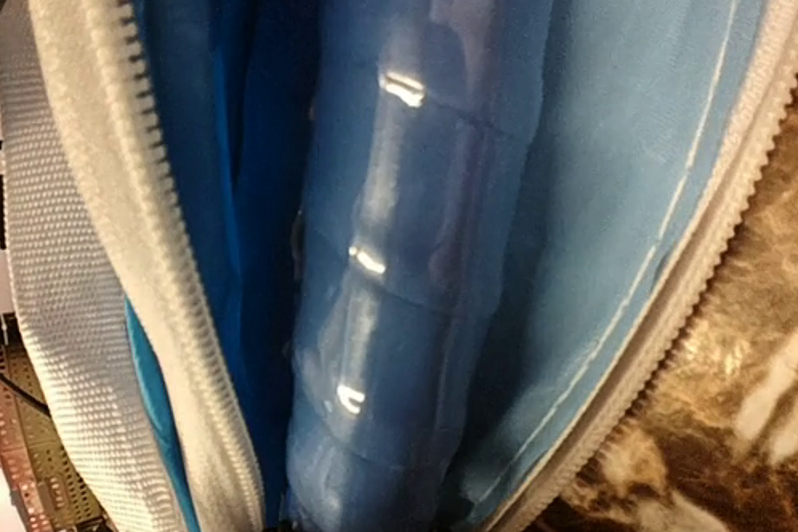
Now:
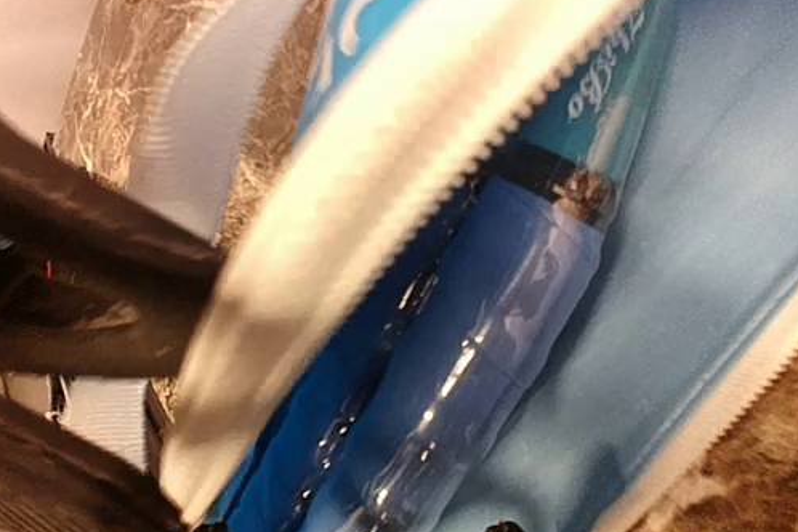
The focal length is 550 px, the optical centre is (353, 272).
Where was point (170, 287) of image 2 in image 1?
moved
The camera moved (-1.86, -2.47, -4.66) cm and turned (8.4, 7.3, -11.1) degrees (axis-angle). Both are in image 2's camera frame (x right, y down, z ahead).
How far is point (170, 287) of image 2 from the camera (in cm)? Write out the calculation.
Same point in image 1: it moved, so can't triangulate
Depth by eye ≈ 6.2 cm
